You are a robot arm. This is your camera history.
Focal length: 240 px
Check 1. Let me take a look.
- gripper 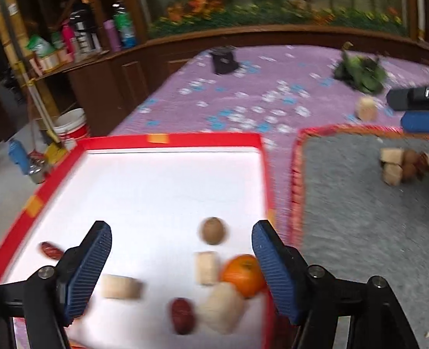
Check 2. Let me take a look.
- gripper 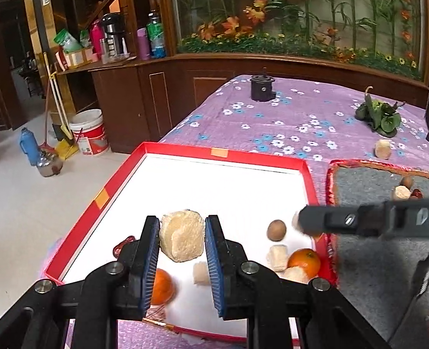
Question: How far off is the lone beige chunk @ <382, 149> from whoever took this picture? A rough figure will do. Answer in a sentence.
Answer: Along the camera's viewing axis, the lone beige chunk @ <382, 149> is 371 millimetres out.

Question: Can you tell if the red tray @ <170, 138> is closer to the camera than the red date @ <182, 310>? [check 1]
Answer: no

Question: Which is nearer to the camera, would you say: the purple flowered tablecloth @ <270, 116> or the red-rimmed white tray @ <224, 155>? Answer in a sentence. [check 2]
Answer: For the purple flowered tablecloth @ <270, 116> versus the red-rimmed white tray @ <224, 155>, closer to the camera is the red-rimmed white tray.

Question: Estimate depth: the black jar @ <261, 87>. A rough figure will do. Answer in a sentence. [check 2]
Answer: The image puts the black jar @ <261, 87> at a depth of 593 millimetres.

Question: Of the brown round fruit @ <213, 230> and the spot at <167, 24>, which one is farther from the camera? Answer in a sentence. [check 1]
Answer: Between the spot at <167, 24> and the brown round fruit @ <213, 230>, the object deeper in the scene is the spot at <167, 24>.

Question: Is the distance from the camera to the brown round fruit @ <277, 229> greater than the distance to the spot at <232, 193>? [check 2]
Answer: no

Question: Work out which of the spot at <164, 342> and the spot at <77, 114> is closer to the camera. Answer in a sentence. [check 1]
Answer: Between the spot at <164, 342> and the spot at <77, 114>, the one that comes first in depth is the spot at <164, 342>.

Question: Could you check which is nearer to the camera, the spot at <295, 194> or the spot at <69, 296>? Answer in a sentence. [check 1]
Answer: When the spot at <295, 194> and the spot at <69, 296> are compared by distance to the camera, the closer is the spot at <69, 296>.

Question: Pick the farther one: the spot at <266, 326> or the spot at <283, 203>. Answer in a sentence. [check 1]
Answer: Given the spot at <266, 326> and the spot at <283, 203>, the farther one from the lens is the spot at <283, 203>.

